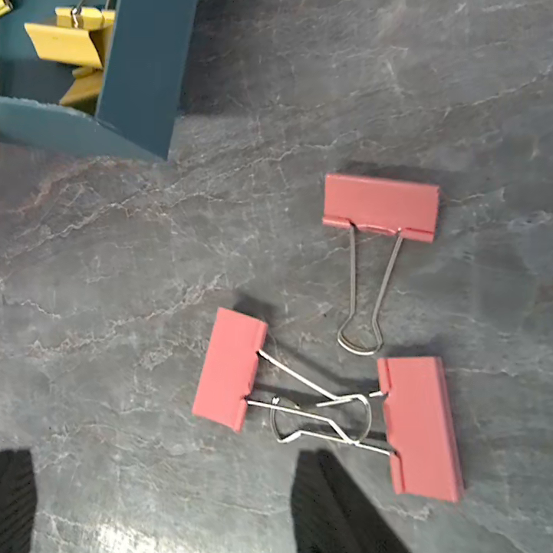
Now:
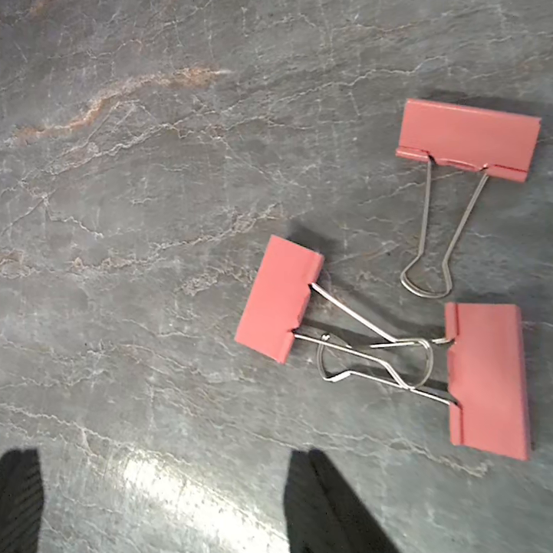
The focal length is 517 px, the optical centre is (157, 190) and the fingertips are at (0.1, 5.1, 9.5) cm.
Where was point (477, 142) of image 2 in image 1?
[389, 210]
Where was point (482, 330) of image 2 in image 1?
[410, 382]
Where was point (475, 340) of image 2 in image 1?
[406, 392]
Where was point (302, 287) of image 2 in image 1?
[250, 354]
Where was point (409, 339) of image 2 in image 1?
[349, 395]
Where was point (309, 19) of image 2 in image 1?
[237, 100]
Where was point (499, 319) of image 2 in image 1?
[423, 370]
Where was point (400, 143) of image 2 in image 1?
[325, 212]
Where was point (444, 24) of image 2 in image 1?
[353, 102]
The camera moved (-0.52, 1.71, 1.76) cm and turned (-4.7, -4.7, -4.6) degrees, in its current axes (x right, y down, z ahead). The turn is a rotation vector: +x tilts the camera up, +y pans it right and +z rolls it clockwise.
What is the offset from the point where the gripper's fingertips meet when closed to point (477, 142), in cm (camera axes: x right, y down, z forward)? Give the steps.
Match in image 1: (389, 210)
Lens distortion: small, but non-square pixels can throw off triangulation
Estimated depth ≈ 21.8 cm
Right of the camera = (x − centre x) × depth ÷ focal length = (477 − 157) × 21.8 ÷ 517 = 13.5 cm
Down from the camera = (y − centre y) × depth ÷ focal length = (142 − 190) × 21.8 ÷ 517 = -2.0 cm
From the fingertips = (right, down, depth) − fingertips = (13.5, -2.0, 21.8) − (0.1, 5.1, 9.5) = (13.4, -7.1, 12.3) cm
Between the fingers? no
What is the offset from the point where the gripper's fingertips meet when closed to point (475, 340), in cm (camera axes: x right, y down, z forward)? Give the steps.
Match in image 1: (406, 392)
Lens distortion: small
Corrected for the turn = (406, 392) rotated by (4.7, 4.7, 4.6) degrees = (436, 373)
Shift in x = 436 − 475 = -39 px
Pixels from centre = 436 − 157 = 279 px
Depth = (focal length × move right − pixels from centre × move ahead) ÷ shift = (517 × (-0.52) − 279 × 1.76) ÷ (-39) = (-268.84 − 491.04) ÷ (-39) = -759.88 ÷ (-39) = 19.5 cm
Right of the camera ≈ 12.0 cm
Down from the camera ≈ 5.3 cm
From the fingertips = (right, down, depth) − fingertips = (12.0, 5.3, 19.5) − (0.1, 5.1, 9.5) = (11.9, 0.2, 10.0) cm
Between the fingers? no
